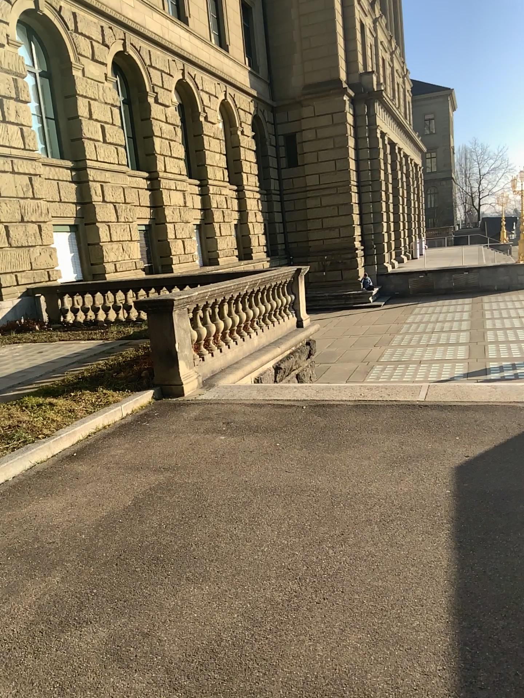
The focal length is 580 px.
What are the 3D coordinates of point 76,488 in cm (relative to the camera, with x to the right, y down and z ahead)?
(-126, 100, 396)

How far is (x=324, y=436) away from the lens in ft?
14.9

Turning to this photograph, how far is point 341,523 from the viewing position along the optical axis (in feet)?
10.2

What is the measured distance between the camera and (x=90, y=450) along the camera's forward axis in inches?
194

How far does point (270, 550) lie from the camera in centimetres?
290

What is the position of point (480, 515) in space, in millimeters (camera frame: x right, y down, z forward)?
(1151, 913, 3037)

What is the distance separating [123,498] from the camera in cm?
370

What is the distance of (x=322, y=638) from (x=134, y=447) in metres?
2.91

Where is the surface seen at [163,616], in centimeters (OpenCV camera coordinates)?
(-41, 116, 243)

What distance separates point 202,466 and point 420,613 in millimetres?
2139

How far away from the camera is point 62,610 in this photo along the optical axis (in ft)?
8.32

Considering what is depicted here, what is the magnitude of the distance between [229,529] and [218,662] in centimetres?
105

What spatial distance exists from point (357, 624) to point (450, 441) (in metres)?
2.12

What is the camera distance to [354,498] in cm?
340

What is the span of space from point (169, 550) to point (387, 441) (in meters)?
1.93

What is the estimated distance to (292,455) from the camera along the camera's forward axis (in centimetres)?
421

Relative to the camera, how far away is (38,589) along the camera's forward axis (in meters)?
2.72
